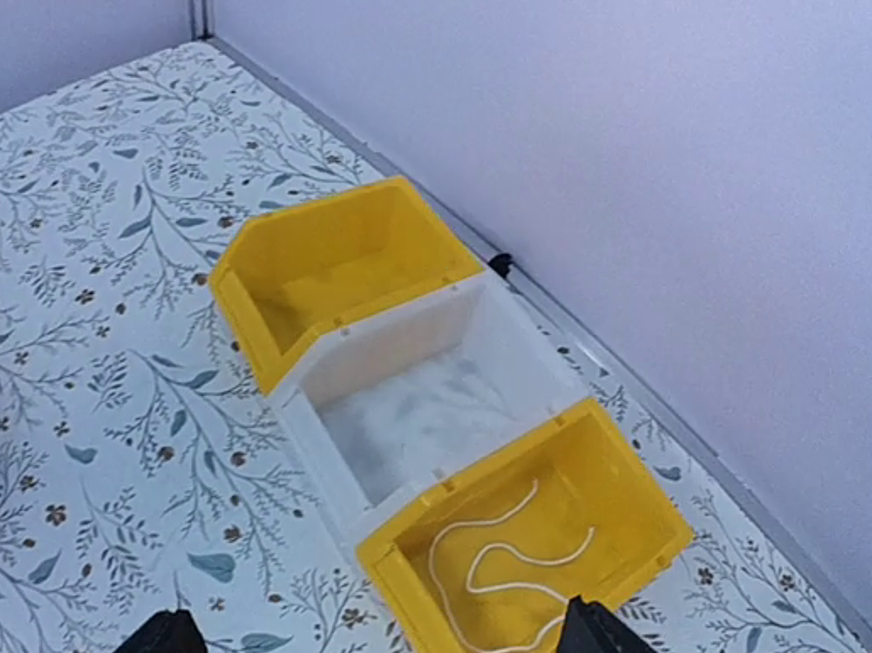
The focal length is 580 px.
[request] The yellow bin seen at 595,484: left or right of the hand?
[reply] right
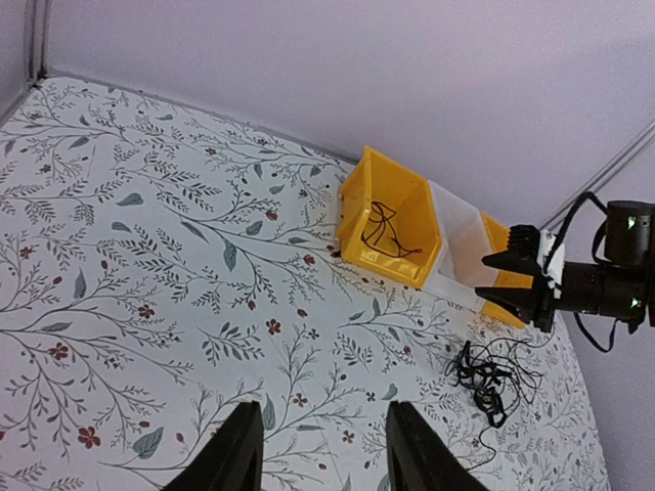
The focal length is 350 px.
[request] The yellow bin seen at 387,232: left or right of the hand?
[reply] right
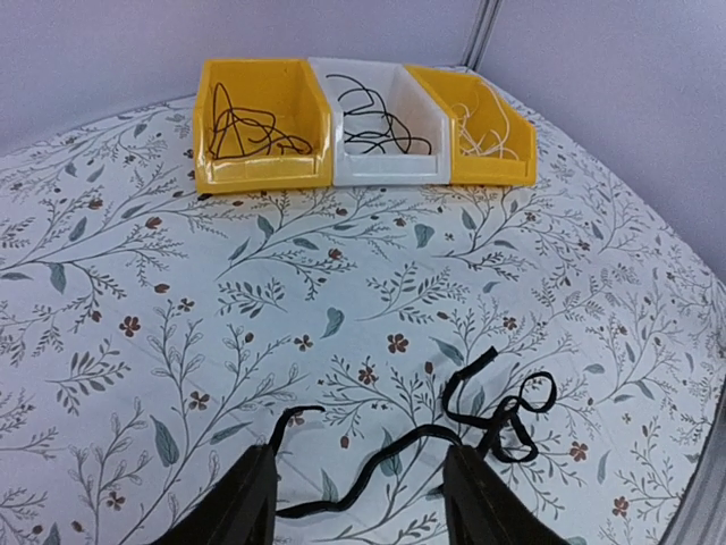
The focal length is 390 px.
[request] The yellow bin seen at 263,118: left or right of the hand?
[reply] left
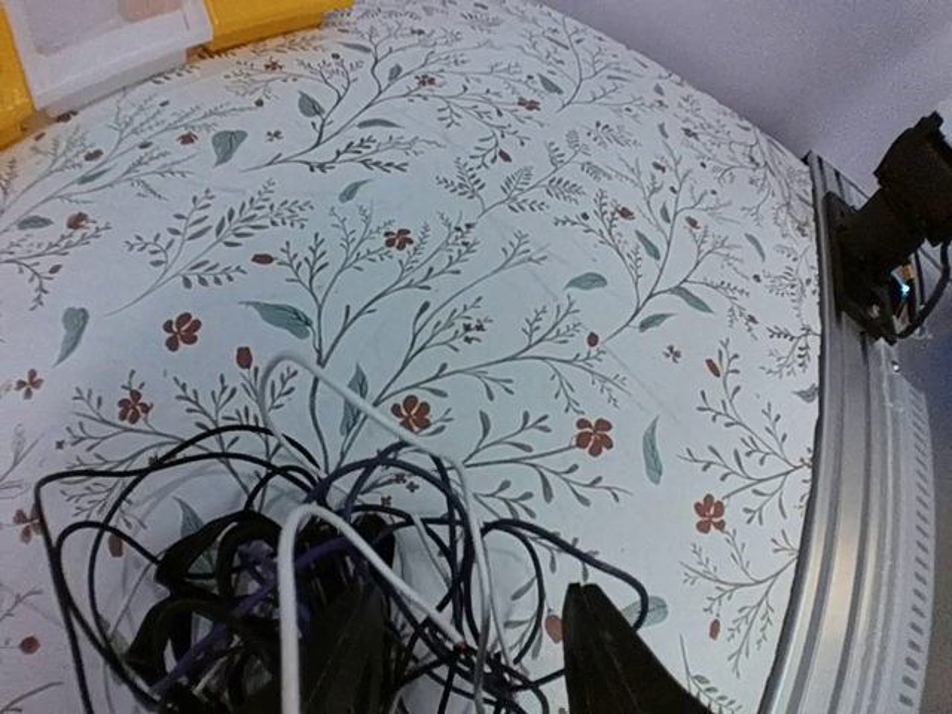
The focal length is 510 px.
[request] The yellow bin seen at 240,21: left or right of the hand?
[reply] left
